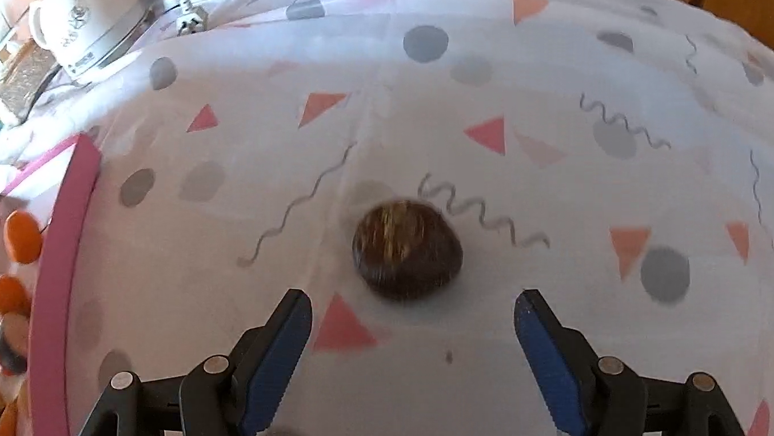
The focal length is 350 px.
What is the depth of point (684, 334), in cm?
11.7
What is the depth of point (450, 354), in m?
0.127
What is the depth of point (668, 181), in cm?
16.2
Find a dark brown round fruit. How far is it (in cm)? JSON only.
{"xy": [407, 250], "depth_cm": 13.0}
